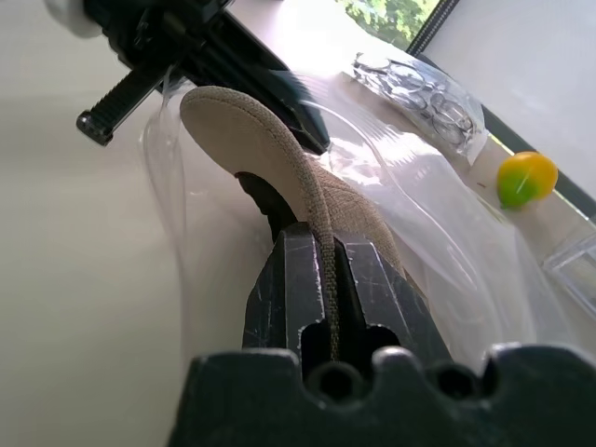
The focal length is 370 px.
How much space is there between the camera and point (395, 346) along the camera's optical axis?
2.49 inches

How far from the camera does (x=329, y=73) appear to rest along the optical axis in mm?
481

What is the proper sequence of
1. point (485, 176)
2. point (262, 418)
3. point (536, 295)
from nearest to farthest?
point (262, 418) → point (536, 295) → point (485, 176)

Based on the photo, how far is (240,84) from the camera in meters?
0.175

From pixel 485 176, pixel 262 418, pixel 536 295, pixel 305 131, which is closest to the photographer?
pixel 262 418

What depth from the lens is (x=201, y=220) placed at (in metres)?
0.231

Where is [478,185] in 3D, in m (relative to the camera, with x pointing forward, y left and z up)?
(0.425, -0.214, 0.043)

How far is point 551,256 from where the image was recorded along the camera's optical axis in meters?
0.346

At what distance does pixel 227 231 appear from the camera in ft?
0.764

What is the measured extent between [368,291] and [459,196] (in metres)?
0.308

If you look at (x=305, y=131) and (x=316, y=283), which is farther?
(x=305, y=131)

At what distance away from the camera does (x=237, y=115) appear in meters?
0.125

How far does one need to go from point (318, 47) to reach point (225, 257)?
16.59 inches

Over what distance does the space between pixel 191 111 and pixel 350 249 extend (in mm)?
104

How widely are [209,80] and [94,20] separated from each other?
0.057 m

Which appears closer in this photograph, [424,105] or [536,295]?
[536,295]

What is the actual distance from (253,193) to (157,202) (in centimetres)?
8.5

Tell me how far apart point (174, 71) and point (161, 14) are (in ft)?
0.083

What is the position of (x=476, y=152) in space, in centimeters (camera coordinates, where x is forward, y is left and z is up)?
(47.6, -23.7, 9.2)

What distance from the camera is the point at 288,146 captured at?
0.352ft

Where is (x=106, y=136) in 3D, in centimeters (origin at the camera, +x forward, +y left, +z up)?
(14.6, 7.5, 3.5)

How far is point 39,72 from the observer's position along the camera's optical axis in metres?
0.257

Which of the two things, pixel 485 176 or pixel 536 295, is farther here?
pixel 485 176
